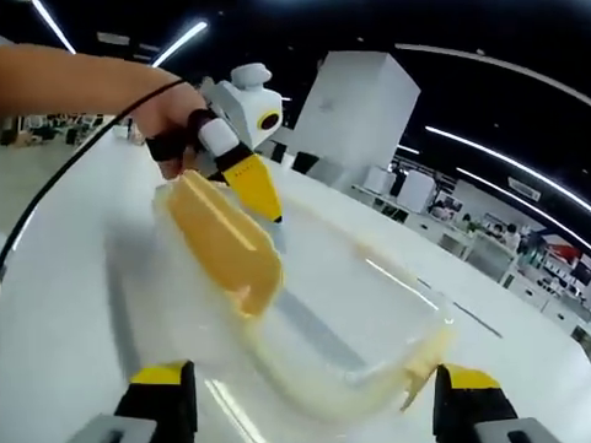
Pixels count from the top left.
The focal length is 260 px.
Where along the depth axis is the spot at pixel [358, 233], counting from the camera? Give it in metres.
0.61 metres.
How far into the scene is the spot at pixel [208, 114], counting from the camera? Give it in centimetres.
20 centimetres.
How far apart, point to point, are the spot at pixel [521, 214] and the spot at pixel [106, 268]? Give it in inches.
255 inches.
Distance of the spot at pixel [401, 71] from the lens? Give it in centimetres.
287 centimetres.
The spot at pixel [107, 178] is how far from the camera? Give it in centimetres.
38 centimetres.
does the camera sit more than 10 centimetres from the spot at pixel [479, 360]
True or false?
True.
